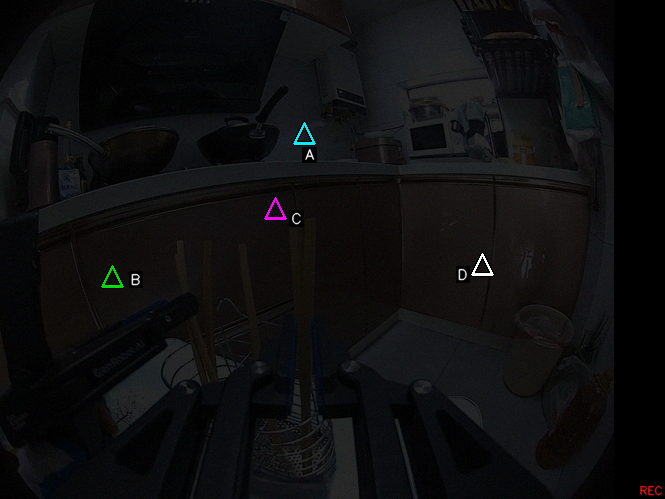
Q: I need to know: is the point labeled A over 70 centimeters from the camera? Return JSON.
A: {"value": true}
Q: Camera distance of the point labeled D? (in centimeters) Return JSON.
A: {"value_cm": 75.4}
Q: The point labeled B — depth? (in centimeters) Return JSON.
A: {"value_cm": 36.0}
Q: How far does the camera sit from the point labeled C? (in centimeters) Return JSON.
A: {"value_cm": 59.3}
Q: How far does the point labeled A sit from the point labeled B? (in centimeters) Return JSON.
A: {"value_cm": 126.7}
